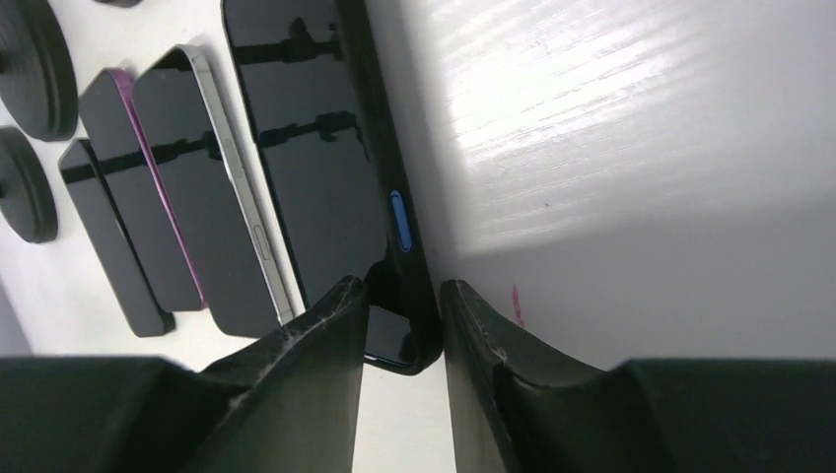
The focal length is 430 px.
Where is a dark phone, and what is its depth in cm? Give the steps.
Location: (105, 105)
Edges: (97, 75), (177, 310)
Span in the image = √((177 - 97)² + (310 - 75)²) = 248 px
Real span ≈ 14.7 cm
Distance from the camera = focal length × real span / span in the image = 430 × 14.7 / 248 = 25.5 cm
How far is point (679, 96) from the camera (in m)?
0.100
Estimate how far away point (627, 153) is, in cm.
11.0
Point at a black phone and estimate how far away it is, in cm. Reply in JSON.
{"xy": [300, 39], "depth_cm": 14.3}
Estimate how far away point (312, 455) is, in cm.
6.9
